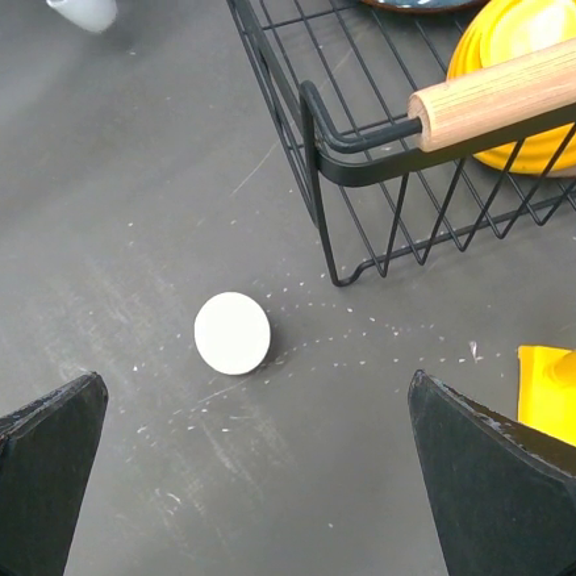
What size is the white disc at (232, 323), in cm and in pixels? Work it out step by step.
Real span: about 5.2 cm
Opposite edges: (232, 292), (232, 374)
Span in pixels = 374 - 292 = 82 px
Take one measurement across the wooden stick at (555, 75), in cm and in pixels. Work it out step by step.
Real span: about 1.7 cm
Opposite edges: (546, 49), (565, 104)
Span in pixels = sqrt((565 - 546)^2 + (104 - 49)^2) = 58 px
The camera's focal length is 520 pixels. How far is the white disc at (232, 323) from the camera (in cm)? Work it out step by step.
Distance from the camera = focal length * real span / span in pixels = 520 * 5.2 / 82 = 33.0 cm
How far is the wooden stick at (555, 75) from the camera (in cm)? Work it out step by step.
Distance from the camera = focal length * real span / span in pixels = 520 * 1.7 / 58 = 15.2 cm
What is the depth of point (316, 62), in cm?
41.0
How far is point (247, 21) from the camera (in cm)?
24.0
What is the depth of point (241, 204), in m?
0.379
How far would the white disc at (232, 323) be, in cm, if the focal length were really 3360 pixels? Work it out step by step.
Distance from the camera = focal length * real span / span in pixels = 3360 * 5.2 / 82 = 213.1 cm
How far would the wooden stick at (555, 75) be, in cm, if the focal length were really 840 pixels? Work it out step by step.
Distance from the camera = focal length * real span / span in pixels = 840 * 1.7 / 58 = 24.6 cm
